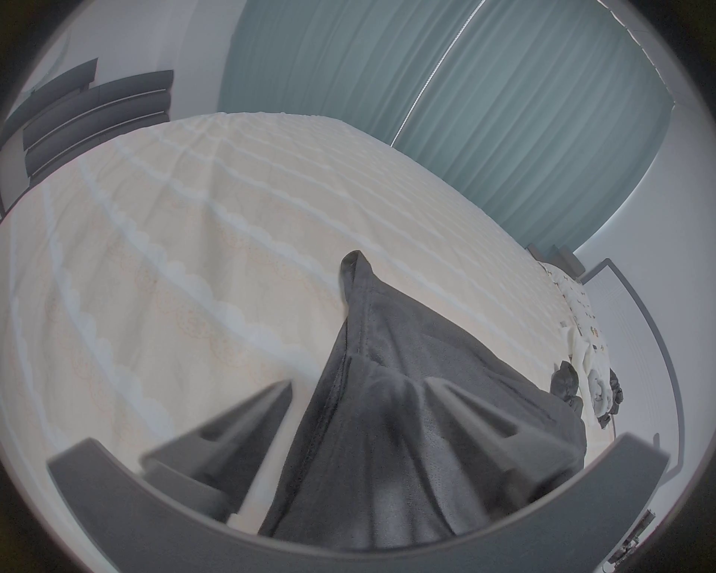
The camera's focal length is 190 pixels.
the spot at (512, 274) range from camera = 47.1 centimetres.
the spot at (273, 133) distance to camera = 35.6 centimetres.
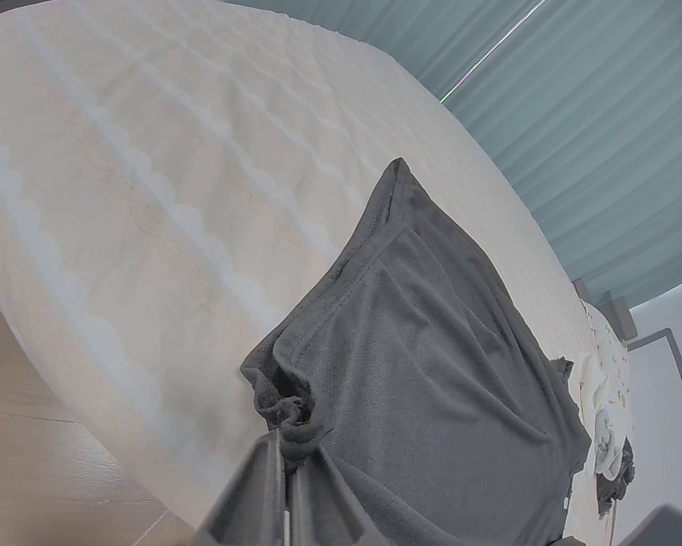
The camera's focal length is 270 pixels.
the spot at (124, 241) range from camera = 11.6 centimetres.
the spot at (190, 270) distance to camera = 13.3 centimetres.
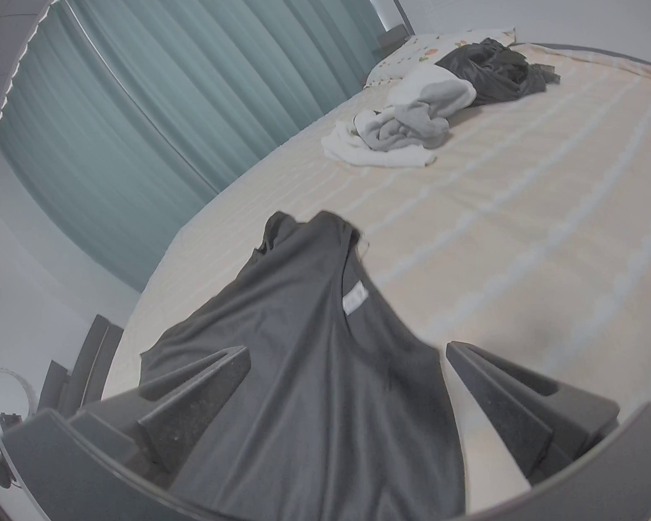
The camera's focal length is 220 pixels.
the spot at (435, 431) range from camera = 11.7 centimetres.
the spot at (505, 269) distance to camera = 15.2 centimetres.
